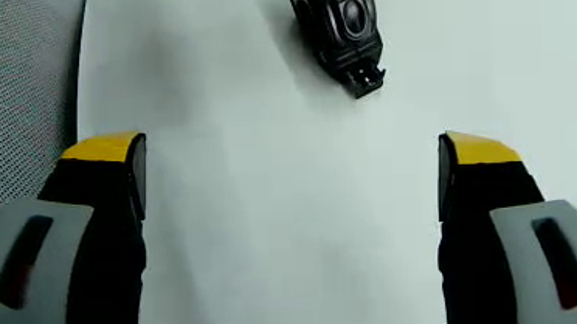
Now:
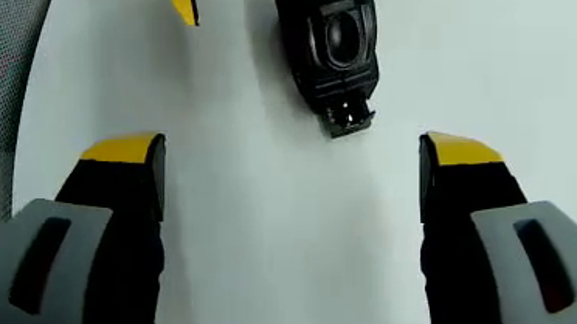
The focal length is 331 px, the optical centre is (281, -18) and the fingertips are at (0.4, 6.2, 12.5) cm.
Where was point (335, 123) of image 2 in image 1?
[357, 84]
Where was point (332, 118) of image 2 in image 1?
[354, 81]
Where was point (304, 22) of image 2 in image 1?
[324, 9]
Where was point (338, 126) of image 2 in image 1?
[360, 86]
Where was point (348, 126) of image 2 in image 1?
[367, 85]
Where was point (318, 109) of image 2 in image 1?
[341, 78]
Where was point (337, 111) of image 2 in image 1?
[356, 76]
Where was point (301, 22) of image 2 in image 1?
[321, 10]
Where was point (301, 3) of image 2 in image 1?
out of view
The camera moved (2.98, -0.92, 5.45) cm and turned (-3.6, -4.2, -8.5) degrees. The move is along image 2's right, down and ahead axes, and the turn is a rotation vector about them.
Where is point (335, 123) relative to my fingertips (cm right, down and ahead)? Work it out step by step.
Match in image 1: (357, 84)
Lens distortion: small
Without the rotation = (357, 84) rotated by (3.6, 4.2, 8.5) degrees = (367, 75)
Disparity in y = 75 - 123 = -48 px
Pixels from centre = 75 - (-18) = 93 px
Depth = (focal length × move down - pixels from centre × move ahead) / disparity = (331 × (-0.92) - 93 × 5.45) / (-48) = (-304.52 - 506.85) / (-48) = -811.37 / (-48) = 16.9 cm
Right of the camera ≈ 3.0 cm
Down from the camera ≈ 7.8 cm
Offset = (right, down, depth) - fingertips = (3.0, 7.8, 16.9) - (0.4, 6.2, 12.5) = (2.6, 1.6, 4.4) cm
Would closing now pinch that exact spot? no
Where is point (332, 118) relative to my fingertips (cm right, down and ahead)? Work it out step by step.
Match in image 1: (354, 81)
Lens distortion: small
Without the rotation = (354, 81) rotated by (3.6, 4.2, 8.5) degrees = (364, 72)
Disparity in y = 72 - 118 = -46 px
Pixels from centre = 72 - (-18) = 90 px
Depth = (focal length × move down - pixels from centre × move ahead) / disparity = (331 × (-0.92) - 90 × 5.45) / (-46) = (-304.52 - 490.5) / (-46) = -795.02 / (-46) = 17.3 cm
Right of the camera ≈ 2.9 cm
Down from the camera ≈ 7.6 cm
Offset = (right, down, depth) - fingertips = (2.9, 7.6, 17.3) - (0.4, 6.2, 12.5) = (2.5, 1.4, 4.8) cm
Would closing now pinch that exact spot? no
